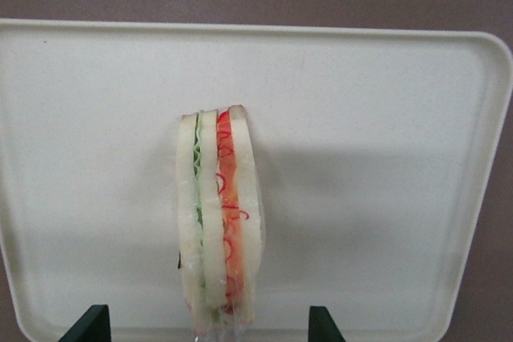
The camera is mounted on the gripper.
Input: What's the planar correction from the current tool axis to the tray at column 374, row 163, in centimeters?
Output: 11.9cm to the right; 6.5cm up
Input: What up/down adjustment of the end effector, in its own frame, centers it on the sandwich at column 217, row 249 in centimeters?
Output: 2.2cm up
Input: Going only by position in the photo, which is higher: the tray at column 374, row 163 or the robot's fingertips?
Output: the tray at column 374, row 163
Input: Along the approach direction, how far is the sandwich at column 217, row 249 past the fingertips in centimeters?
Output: 2.9cm
